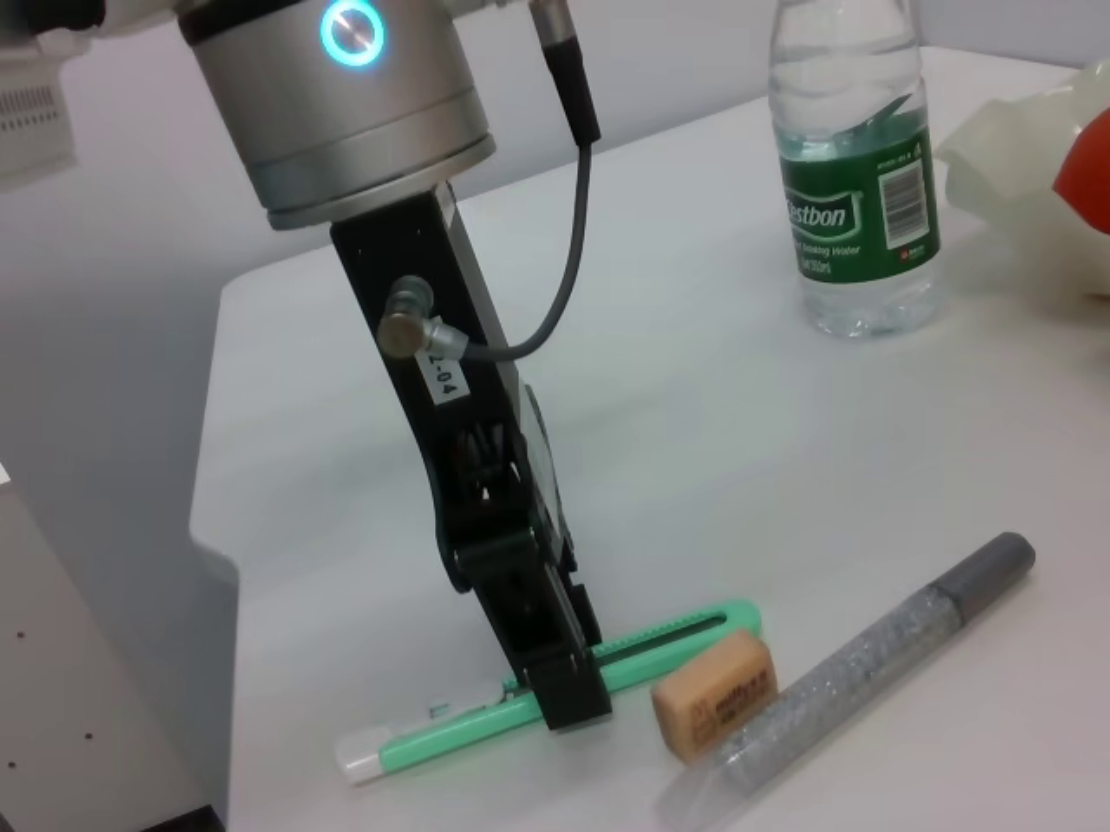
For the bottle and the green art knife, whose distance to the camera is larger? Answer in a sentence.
The bottle is further.

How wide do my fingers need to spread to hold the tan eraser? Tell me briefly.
2.1 cm or so.

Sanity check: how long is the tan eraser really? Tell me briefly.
Approximately 3.4 cm.

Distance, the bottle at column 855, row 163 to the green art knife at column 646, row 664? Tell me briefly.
Roughly 22.2 cm.

